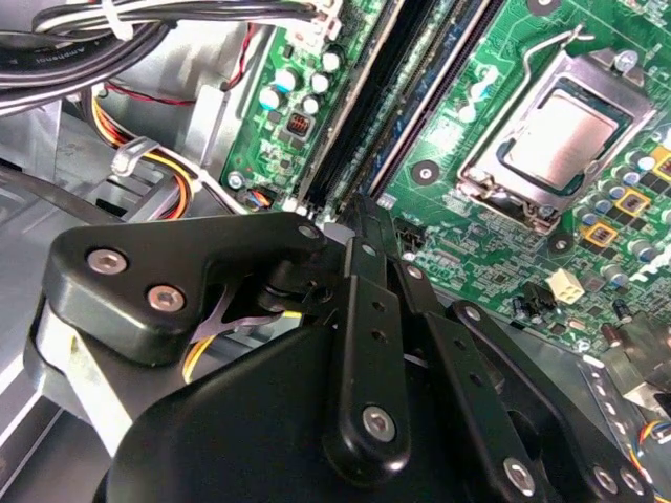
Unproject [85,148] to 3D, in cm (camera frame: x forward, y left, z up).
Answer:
(16.0, 9.6, 3.9)

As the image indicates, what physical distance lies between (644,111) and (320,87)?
0.402ft

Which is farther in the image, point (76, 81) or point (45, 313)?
point (76, 81)

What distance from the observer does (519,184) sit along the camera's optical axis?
0.176 metres

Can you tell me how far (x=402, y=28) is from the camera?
5.89 inches

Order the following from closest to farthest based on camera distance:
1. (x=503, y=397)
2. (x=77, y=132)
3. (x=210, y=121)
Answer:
(x=503, y=397)
(x=77, y=132)
(x=210, y=121)

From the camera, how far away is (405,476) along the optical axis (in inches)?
2.62

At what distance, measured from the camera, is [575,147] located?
0.539ft

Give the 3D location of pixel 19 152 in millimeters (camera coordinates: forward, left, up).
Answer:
(145, 111, 34)

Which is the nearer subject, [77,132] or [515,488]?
[515,488]

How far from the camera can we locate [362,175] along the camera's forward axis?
0.181 metres

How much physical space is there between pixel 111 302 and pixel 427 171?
0.143m

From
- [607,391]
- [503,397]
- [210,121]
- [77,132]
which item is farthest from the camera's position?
[607,391]

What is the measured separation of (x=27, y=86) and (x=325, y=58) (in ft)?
0.300

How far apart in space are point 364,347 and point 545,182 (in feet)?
0.440

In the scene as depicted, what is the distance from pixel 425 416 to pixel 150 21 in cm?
11.9

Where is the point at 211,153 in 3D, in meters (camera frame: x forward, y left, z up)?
(0.194, 0.057, 0.044)

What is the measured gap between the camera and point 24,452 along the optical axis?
0.149 meters

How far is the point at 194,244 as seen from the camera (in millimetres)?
91

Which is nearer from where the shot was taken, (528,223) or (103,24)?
(103,24)

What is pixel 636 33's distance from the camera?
14.6cm

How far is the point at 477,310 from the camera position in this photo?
126 millimetres

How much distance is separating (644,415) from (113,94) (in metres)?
0.301
